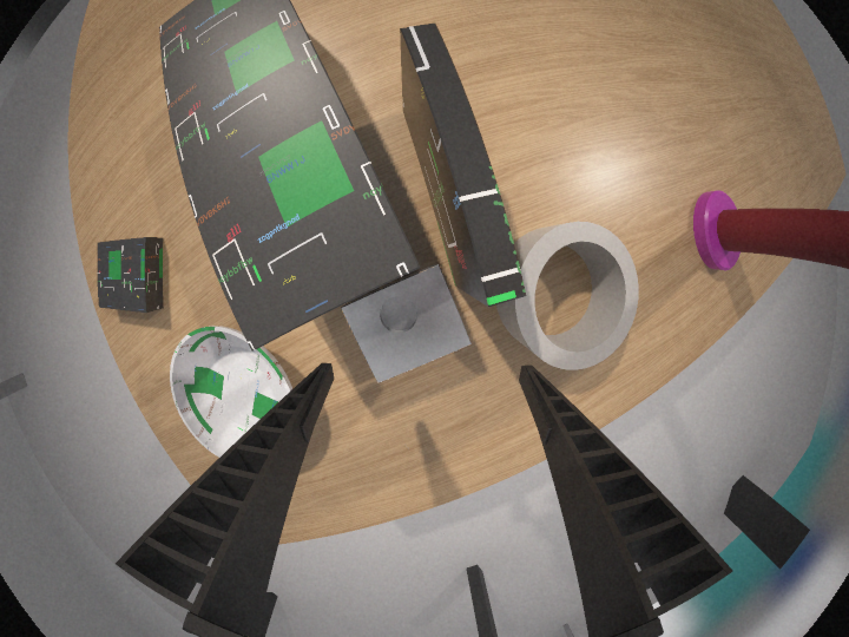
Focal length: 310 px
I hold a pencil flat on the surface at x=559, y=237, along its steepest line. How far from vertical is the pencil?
~90 deg
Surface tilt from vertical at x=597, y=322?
~0 deg
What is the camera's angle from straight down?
~12 deg
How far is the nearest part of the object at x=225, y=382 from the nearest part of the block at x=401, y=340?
~6.1 centimeters
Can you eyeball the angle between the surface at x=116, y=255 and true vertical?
~90 deg
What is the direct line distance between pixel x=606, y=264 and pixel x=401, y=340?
~16.3 centimeters
